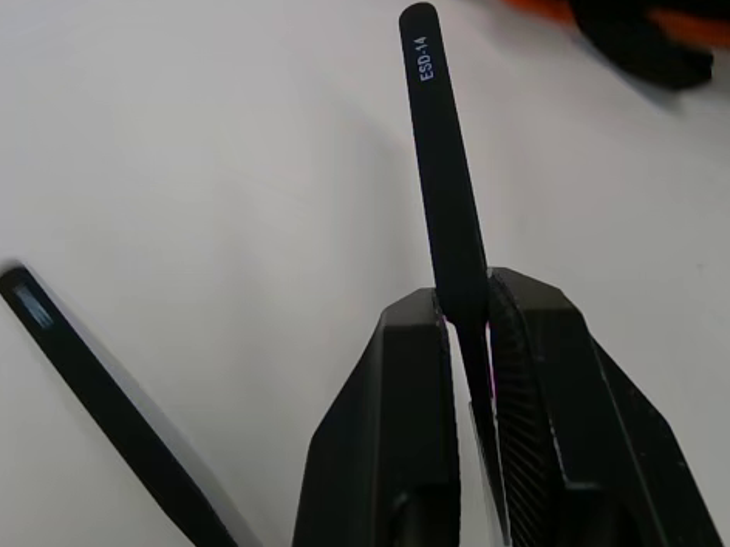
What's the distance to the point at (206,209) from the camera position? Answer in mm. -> Approx. 162 mm
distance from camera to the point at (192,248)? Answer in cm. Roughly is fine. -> Approx. 16 cm
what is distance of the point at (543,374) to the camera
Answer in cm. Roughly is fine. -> Approx. 7 cm
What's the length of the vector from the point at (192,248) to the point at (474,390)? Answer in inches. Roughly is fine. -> Approx. 4 in
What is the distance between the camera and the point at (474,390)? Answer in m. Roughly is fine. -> Approx. 0.09 m
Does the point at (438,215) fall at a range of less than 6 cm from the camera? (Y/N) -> N
